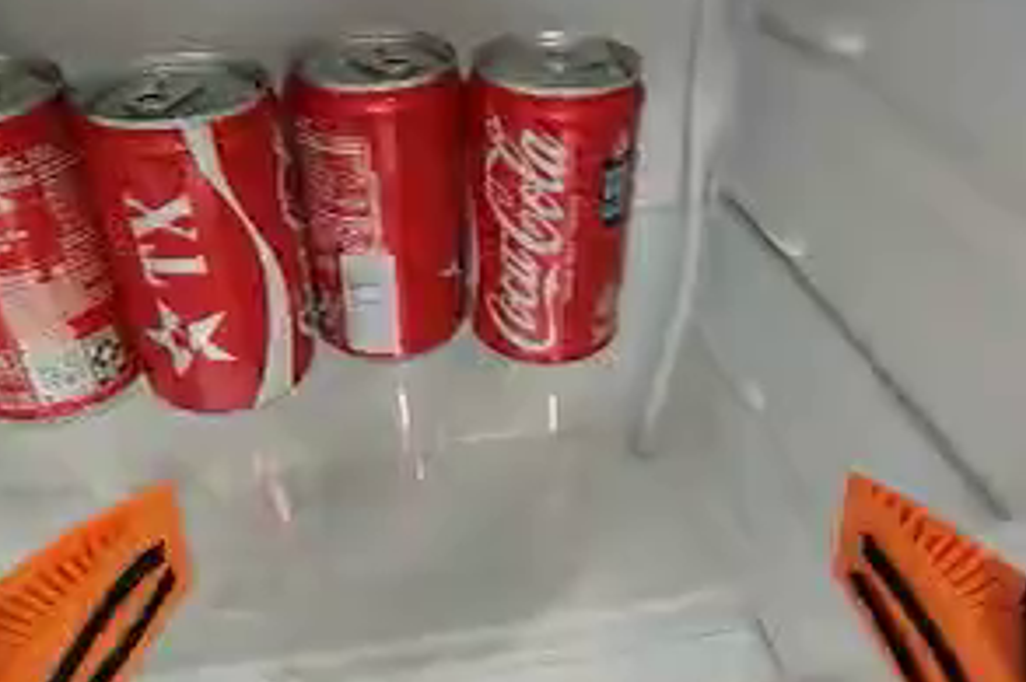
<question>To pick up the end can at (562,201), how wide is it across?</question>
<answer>5.2 cm.</answer>
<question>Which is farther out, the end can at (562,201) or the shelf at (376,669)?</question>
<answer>The shelf.</answer>
